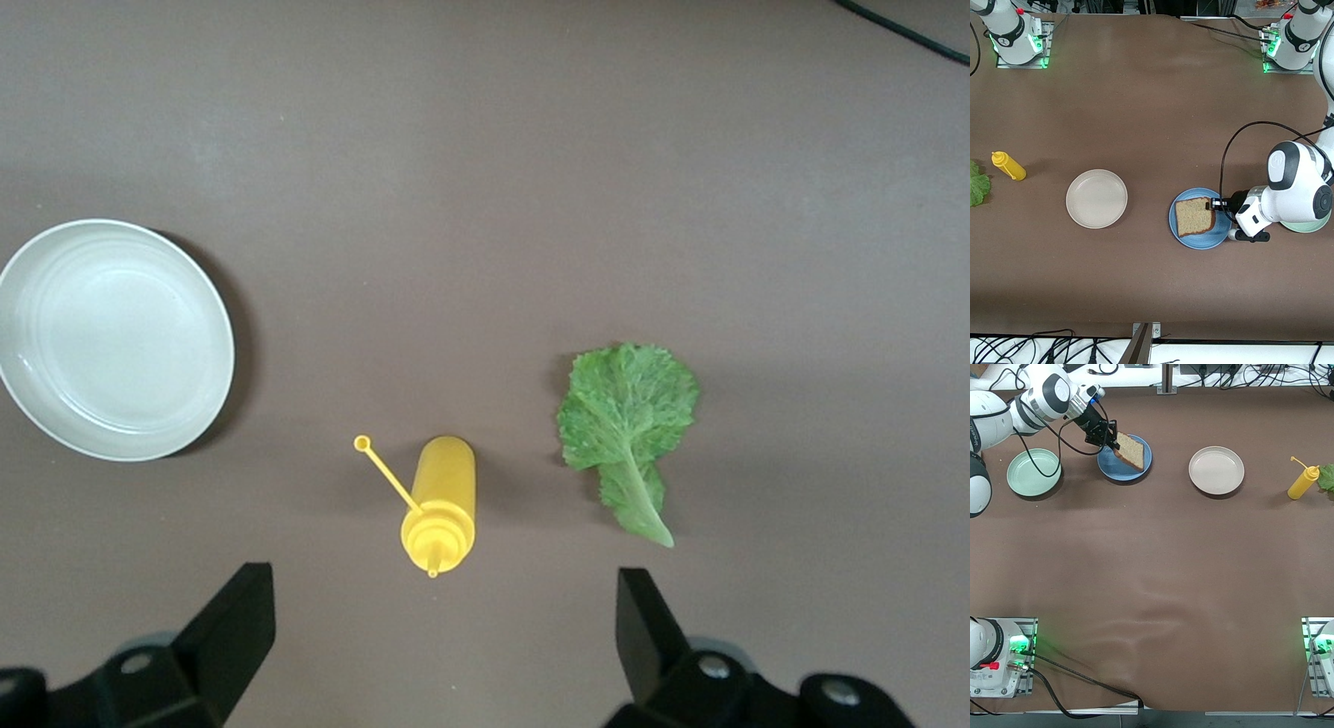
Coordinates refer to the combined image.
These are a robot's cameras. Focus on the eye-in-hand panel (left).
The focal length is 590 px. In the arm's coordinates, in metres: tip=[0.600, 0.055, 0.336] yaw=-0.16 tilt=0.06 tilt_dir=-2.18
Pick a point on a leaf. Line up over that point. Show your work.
Leaf: at (624, 426)
Spot straight below the gripper: (481, 371)
Gap right in the picture: about 0.117 m
Gap up in the picture: about -0.044 m
Picture right, in the arm's axes = (cos(yaw), sin(yaw)) = (cos(-0.16), sin(-0.16)) = (0.987, -0.159)
Picture up, in the arm's axes = (-sin(yaw), cos(yaw)) = (0.159, 0.987)
Move = gap right * picture right + gap up * picture up = 0.117 * (0.987, -0.159) + (-0.044) * (0.159, 0.987) = (0.108, -0.062) m
New position = tip + move = (0.600, 0.055) + (0.108, -0.062) = (0.708, -0.007) m
Length of the move = sqrt(0.108^2 + (-0.062)^2) = 0.125 m
Lined up already (within 0.02 m)? 0.125 >= 0.02, so no
